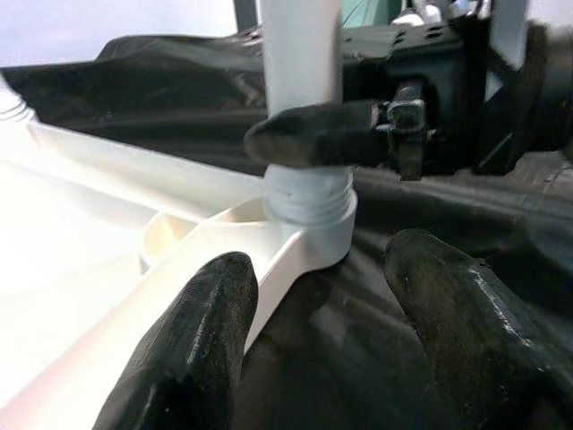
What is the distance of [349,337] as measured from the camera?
0.194 metres

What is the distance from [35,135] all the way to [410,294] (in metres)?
0.336

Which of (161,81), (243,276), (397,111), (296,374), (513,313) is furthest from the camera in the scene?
(161,81)

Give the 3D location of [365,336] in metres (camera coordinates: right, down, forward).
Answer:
(0.041, 0.066, 0.194)

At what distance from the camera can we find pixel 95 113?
38.9cm

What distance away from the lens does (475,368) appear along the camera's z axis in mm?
62

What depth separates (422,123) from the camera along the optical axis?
128 millimetres

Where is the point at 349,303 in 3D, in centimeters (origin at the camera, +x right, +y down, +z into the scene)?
(3.5, 5.2, 21.1)

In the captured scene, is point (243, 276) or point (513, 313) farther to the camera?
point (243, 276)

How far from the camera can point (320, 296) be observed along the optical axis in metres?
0.215

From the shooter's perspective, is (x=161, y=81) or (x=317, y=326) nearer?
(x=317, y=326)

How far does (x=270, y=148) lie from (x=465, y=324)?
0.367 feet

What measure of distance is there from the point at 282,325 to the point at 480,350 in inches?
5.87

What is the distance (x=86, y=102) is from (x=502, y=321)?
0.453 metres

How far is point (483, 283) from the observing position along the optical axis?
67 millimetres

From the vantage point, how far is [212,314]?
0.068 metres

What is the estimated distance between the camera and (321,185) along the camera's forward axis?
18.2cm

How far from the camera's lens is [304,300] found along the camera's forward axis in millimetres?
213

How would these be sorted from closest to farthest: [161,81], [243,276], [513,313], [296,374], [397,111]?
[513,313]
[243,276]
[397,111]
[296,374]
[161,81]

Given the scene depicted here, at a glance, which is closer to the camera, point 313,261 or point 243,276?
point 243,276

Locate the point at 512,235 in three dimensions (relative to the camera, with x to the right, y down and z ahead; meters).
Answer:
(0.157, 0.015, 0.255)

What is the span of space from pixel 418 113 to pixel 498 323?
0.085 m

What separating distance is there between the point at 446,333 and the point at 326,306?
0.467 ft
